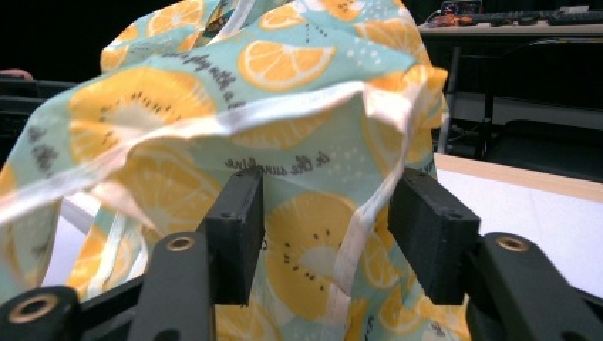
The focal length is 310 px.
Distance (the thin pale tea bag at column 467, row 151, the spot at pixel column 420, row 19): not visible
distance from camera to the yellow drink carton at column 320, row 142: not in the image
farther of the bag at column 285, row 128 and the spot at pixel column 509, row 174: the spot at pixel column 509, row 174
estimated 3D distance, the spot at pixel column 374, row 176 to the spot at pixel column 415, row 257: 2.6 cm
real distance the spot at pixel column 228, row 149 to the spot at pixel column 98, row 162: 5.2 cm
